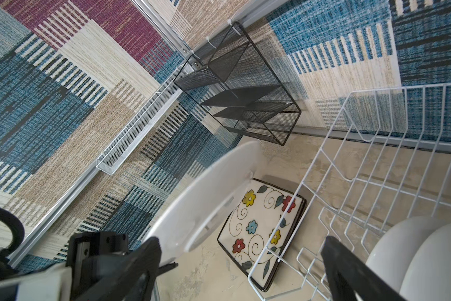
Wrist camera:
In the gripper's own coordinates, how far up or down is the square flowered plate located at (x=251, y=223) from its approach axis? It's 12.4 in down in the gripper's frame.
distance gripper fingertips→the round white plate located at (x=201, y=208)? It's 3.8 in.
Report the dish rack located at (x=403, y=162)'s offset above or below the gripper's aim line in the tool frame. The up/down offset of the dish rack located at (x=403, y=162) from the tool axis, in the tool frame, is 4.0 in down.
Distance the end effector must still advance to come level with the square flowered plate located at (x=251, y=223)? Close to 11.8 in.
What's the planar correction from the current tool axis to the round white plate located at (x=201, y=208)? The gripper should go 1.7 in left and 1.7 in down.
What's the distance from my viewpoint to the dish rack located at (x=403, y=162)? The depth is 14.8 in.
